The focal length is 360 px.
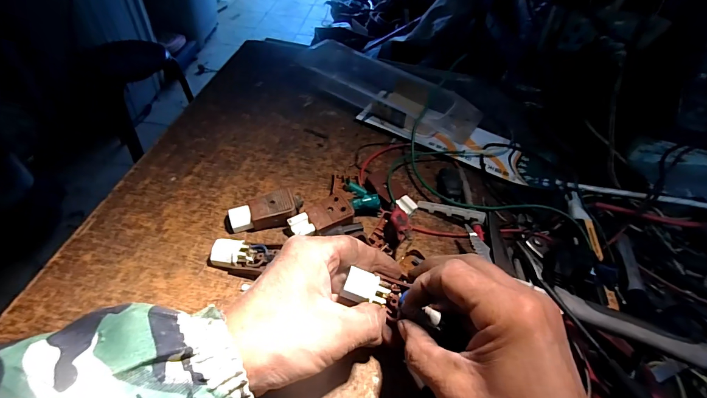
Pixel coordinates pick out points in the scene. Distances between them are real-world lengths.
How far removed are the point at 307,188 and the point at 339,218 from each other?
0.07 metres

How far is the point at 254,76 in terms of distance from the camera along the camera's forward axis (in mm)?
505

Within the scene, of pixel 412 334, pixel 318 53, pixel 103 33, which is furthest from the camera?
pixel 103 33

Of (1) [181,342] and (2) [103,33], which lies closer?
(1) [181,342]

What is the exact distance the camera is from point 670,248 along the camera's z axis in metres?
0.38

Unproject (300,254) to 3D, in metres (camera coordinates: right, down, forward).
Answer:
(-0.033, 0.035, 0.223)

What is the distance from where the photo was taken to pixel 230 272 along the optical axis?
29.9 cm

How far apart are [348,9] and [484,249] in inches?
100.73

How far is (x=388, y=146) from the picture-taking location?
1.420ft

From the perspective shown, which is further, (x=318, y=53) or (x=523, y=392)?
(x=318, y=53)

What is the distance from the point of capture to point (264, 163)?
0.39 meters

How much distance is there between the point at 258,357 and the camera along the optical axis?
18.5 cm

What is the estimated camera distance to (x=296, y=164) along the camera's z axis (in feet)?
1.30

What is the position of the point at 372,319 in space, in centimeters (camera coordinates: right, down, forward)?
(1.2, 7.6, 22.4)

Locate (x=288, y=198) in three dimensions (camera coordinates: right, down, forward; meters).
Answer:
(-0.060, 0.000, 0.328)

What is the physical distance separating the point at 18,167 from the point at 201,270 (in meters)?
1.25

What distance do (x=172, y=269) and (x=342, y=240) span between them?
15.3 centimetres

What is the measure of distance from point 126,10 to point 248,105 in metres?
1.53

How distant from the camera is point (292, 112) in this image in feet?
1.50

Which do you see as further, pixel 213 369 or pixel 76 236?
pixel 76 236

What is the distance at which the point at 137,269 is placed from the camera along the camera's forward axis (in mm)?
292

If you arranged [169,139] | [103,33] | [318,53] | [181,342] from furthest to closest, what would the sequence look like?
1. [103,33]
2. [318,53]
3. [169,139]
4. [181,342]
